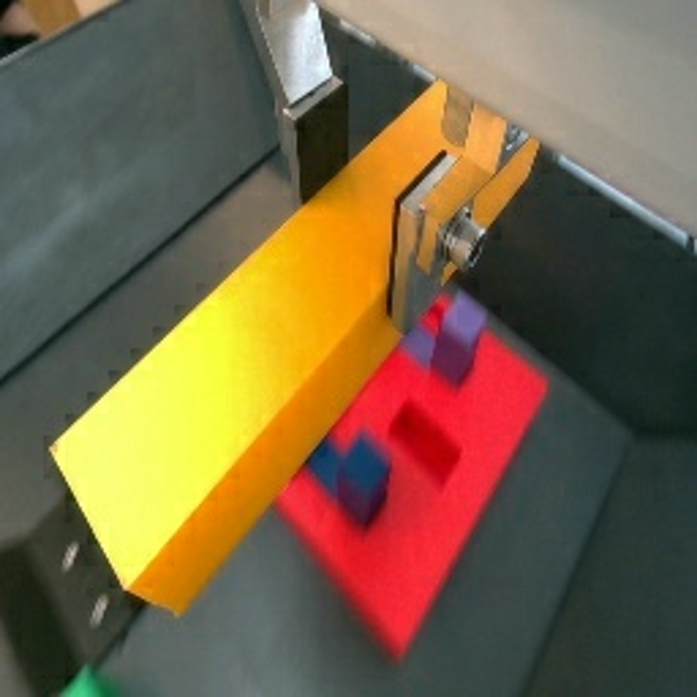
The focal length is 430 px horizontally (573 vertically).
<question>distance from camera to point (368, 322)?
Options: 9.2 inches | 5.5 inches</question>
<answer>5.5 inches</answer>
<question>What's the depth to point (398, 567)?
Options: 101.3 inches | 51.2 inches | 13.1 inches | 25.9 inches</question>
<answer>13.1 inches</answer>
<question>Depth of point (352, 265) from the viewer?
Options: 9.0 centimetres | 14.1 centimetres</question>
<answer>14.1 centimetres</answer>
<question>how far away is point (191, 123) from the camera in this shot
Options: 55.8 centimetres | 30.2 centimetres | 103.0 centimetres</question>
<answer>55.8 centimetres</answer>
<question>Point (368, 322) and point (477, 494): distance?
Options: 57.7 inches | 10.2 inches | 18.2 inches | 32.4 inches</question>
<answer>10.2 inches</answer>
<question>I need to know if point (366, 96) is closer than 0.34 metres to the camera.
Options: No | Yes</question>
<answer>No</answer>
